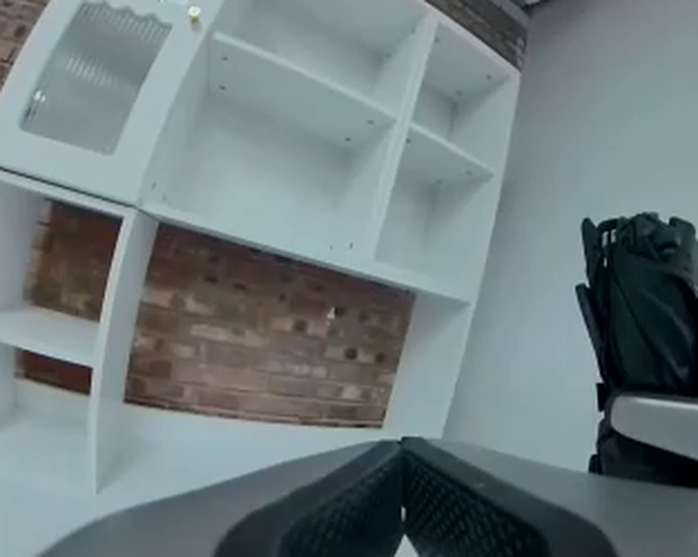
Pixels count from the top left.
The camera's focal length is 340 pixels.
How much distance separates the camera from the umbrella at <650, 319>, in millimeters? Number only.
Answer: 148
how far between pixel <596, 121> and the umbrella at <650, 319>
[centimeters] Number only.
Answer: 103.1
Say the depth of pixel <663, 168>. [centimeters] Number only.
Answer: 61.6
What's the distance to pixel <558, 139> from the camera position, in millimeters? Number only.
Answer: 948
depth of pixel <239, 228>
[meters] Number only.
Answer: 0.549
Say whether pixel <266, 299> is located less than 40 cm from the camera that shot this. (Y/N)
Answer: N
